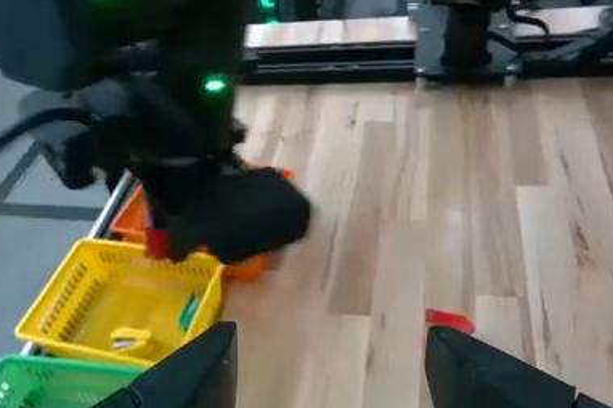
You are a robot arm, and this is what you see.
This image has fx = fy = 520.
Prompt: In the gripper's own frame, what's the up/down move from the current aim to the green basket at pixel x=39, y=389? Report lengths in cm. Round it. Leave out the unit. Use signs: + is down.
Response: +19

Prompt: Looking at this frame, how far are the fingertips from the orange basket at pixel x=132, y=220? Report lengths in cm. Round it. Leave out the unit.
Response: 44

Prompt: Align with the green basket at pixel x=39, y=389: left or right?
Response: left

